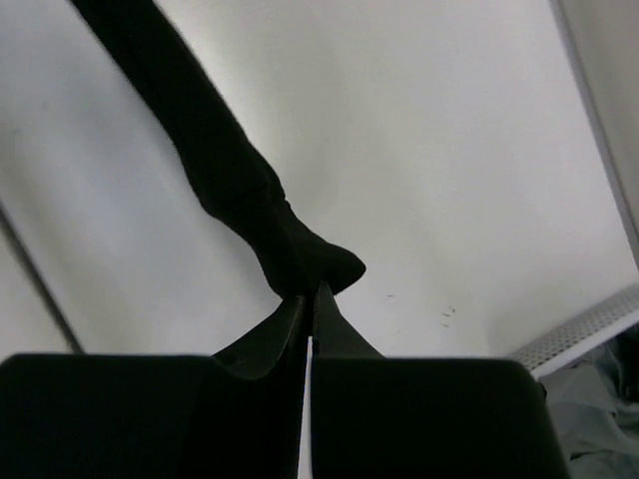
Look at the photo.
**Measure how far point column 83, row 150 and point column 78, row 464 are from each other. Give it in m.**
Approximately 0.469 m.

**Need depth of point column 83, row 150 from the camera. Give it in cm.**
Approximately 41.4 cm.

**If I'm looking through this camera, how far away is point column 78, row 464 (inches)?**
Approximately 1.1 in.

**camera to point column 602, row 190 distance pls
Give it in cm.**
Approximately 54.5 cm.

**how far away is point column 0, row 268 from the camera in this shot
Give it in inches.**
Approximately 15.7 in.

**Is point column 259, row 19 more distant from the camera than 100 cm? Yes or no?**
No.

